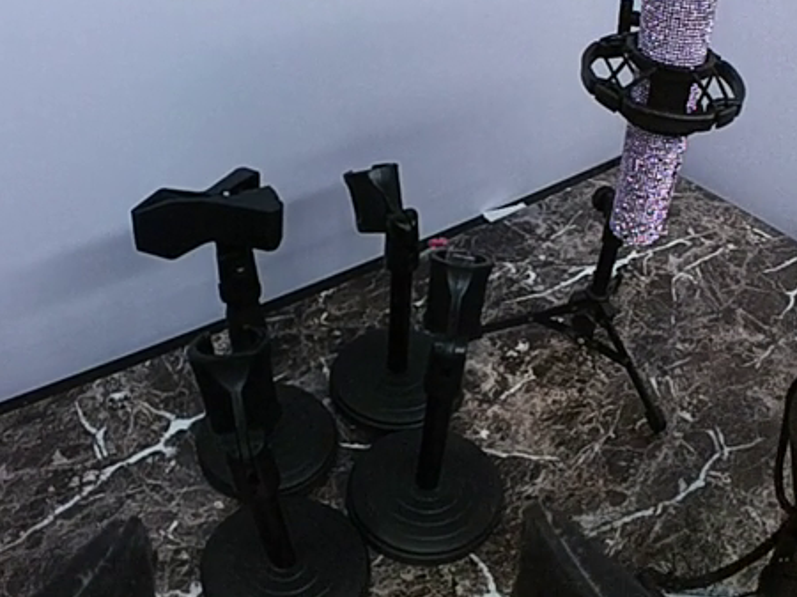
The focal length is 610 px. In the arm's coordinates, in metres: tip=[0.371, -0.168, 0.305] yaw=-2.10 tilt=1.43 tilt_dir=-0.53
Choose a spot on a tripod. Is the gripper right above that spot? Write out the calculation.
Tripod: pixel (417, 482)
Where the gripper would land: below the picture
Gap right in the picture ≈ 0.051 m
Gap up in the picture ≈ 0.188 m
Picture right, in the arm's axes = (cos(yaw), sin(yaw)) = (cos(-2.10), sin(-2.10)) = (-0.505, -0.863)
Picture up, in the arm's axes = (-sin(yaw), cos(yaw)) = (0.863, -0.505)
Move = gap right × picture right + gap up × picture up = 0.051 × (-0.505, -0.863) + 0.188 × (0.863, -0.505) = (0.136, -0.139) m
Goal = tip + move = (0.371, -0.168) + (0.136, -0.139) = (0.507, -0.307) m
Distance to move = √(0.136² + (-0.139)²) = 0.194 m
Lined up (within 0.02 m)? 0.194 ≥ 0.02, so no
